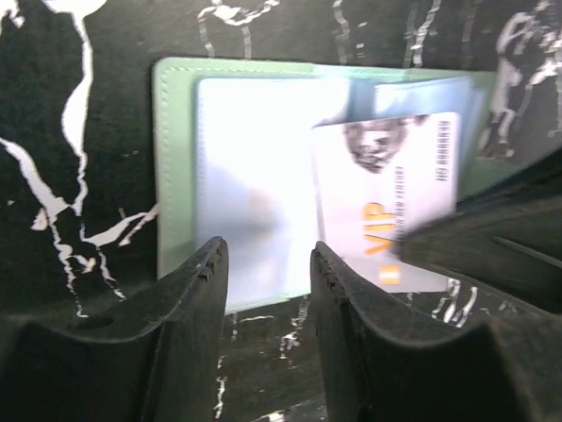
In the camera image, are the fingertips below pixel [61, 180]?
yes
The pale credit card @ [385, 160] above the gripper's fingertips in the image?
yes
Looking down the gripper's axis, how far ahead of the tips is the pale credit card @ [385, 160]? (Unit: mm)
roughly 34 mm
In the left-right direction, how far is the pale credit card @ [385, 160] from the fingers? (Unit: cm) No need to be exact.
right 5 cm
